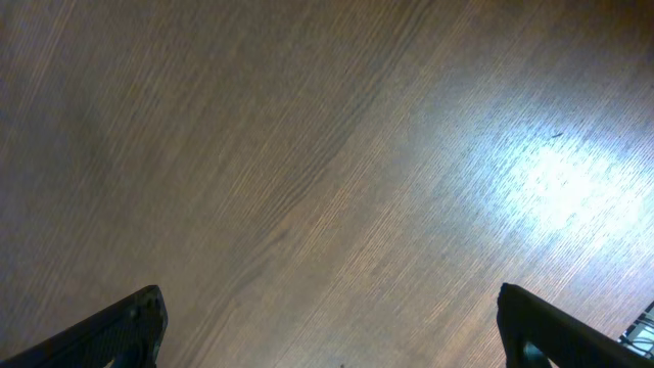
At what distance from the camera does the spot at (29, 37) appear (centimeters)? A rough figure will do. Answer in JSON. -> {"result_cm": 30}
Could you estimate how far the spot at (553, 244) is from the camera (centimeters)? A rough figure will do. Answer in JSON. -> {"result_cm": 34}
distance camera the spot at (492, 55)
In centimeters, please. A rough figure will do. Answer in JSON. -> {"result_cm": 31}
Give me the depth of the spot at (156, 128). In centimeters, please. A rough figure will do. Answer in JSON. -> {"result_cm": 32}
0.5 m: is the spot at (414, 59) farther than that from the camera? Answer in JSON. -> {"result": false}
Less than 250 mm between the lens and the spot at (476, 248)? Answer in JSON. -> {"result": false}
